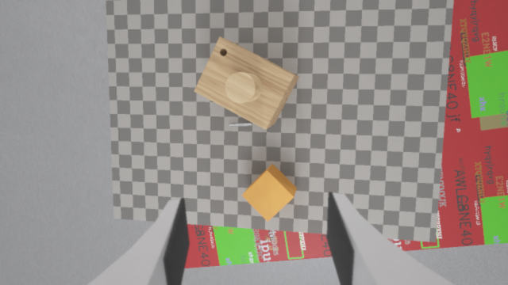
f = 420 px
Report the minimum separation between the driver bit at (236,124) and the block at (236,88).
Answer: 0.5 inches
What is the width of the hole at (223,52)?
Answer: 0.3 inches
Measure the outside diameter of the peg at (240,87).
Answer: 1.3 inches
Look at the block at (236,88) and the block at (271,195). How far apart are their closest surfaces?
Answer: 2.1 inches
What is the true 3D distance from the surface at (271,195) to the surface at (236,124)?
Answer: 4.3 inches
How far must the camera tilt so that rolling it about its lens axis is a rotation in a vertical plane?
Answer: 77°
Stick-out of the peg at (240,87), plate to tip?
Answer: 1.7 inches
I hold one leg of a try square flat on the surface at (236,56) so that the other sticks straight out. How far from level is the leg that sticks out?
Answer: 90°
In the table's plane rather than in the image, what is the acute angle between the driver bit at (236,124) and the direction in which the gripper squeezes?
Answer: 1°
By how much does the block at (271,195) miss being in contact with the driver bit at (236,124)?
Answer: 2.3 inches
